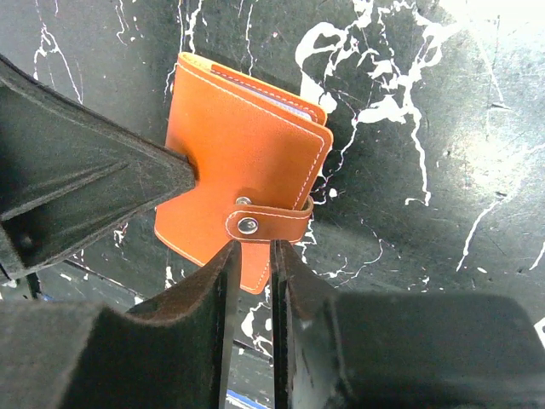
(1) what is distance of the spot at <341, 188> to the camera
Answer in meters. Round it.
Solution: 0.16 m.
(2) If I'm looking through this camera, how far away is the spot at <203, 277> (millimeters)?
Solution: 96 mm.
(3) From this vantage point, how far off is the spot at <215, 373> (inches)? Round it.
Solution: 3 in.
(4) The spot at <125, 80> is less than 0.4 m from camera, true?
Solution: Yes.
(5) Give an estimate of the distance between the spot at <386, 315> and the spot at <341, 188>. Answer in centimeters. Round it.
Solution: 13 cm.
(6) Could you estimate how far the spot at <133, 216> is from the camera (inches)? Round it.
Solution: 6 in.
